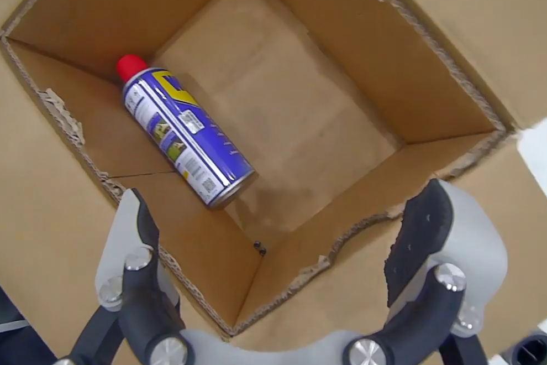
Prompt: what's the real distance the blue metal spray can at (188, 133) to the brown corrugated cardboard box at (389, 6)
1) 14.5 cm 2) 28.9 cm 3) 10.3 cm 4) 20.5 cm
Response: 4) 20.5 cm

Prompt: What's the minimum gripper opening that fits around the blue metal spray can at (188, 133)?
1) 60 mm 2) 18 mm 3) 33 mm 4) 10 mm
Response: 1) 60 mm

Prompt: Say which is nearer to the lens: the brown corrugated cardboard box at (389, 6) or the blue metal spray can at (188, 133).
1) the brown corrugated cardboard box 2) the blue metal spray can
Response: 1) the brown corrugated cardboard box

